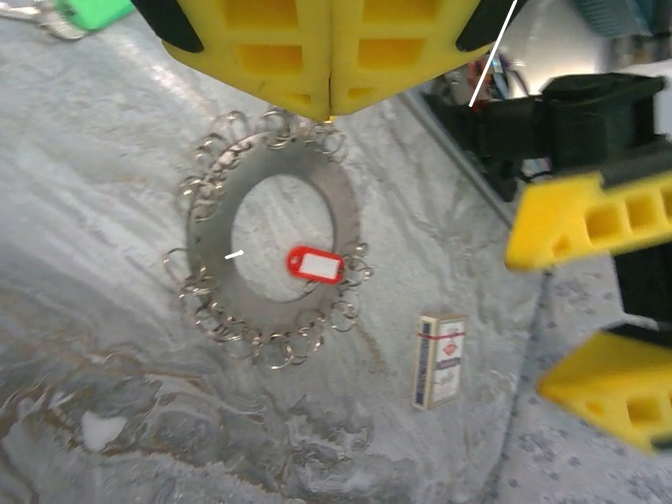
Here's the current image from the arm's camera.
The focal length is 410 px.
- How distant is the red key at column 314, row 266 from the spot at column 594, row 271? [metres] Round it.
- 0.52 metres.
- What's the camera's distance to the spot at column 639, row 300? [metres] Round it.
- 0.19 metres.
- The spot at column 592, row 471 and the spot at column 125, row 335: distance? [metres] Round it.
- 0.58 metres.
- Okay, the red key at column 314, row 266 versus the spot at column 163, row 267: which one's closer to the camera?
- The spot at column 163, row 267.
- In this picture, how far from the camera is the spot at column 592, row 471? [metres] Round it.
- 0.52 metres.
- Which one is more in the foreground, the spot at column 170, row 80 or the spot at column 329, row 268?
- The spot at column 170, row 80.
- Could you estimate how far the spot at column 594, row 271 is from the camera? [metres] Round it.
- 0.61 metres.
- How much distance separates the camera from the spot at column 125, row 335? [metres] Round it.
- 0.21 metres.
